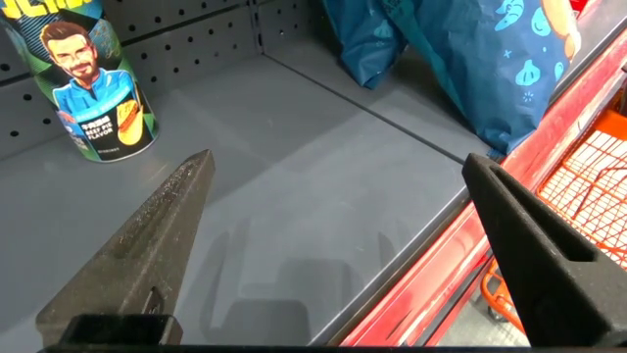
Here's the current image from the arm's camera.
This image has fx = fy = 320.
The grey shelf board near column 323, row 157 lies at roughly twenty-eight centimetres from the camera.
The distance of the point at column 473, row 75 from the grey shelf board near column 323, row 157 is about fifteen centimetres.
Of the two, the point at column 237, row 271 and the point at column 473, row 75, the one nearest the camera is the point at column 237, row 271.
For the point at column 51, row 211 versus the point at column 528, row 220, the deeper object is the point at column 51, row 211.
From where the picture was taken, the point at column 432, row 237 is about twenty-three centimetres away.
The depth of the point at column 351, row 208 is twenty-five centimetres.
